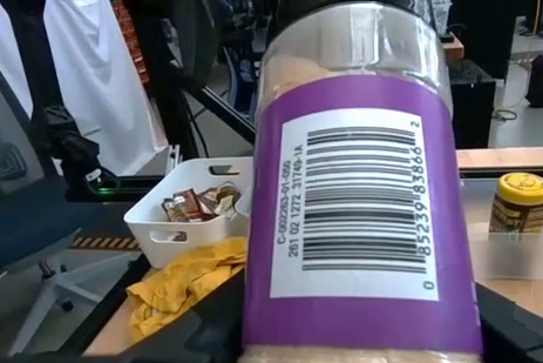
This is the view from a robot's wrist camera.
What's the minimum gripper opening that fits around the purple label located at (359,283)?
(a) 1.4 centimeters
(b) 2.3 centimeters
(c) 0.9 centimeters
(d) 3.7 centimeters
d
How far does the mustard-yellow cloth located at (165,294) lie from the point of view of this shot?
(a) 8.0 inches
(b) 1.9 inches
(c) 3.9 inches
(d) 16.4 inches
d
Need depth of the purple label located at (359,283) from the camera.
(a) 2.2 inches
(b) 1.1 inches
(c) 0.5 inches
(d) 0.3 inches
a
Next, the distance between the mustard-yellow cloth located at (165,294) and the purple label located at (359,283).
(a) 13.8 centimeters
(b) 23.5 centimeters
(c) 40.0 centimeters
c
